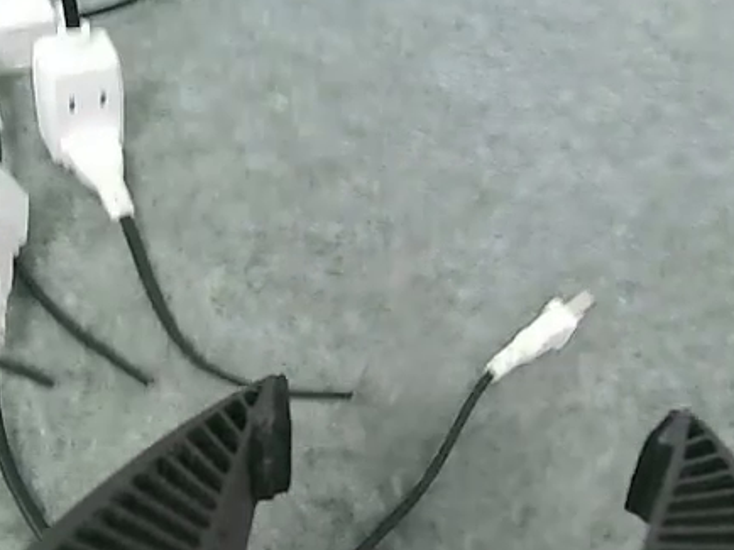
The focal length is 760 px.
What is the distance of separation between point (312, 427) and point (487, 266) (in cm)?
10.4

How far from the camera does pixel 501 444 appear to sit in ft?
0.904

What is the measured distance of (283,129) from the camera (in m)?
0.335

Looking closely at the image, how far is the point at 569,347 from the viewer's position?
0.304 m

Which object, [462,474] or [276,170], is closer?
[462,474]

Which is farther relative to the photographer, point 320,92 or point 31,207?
point 320,92

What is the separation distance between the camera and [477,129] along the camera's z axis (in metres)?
0.361

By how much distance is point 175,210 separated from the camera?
30.0cm

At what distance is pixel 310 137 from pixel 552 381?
0.146 m

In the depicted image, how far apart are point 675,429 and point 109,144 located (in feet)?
0.798

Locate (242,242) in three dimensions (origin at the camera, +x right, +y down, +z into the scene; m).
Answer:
(-0.049, -0.013, 0.298)

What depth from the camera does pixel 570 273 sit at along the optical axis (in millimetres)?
325

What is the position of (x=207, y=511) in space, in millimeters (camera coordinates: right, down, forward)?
(-20, 30, 96)

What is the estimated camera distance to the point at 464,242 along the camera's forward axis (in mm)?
322

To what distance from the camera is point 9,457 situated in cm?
23.4

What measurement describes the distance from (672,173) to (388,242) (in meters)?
0.155

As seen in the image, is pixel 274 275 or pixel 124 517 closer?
pixel 124 517
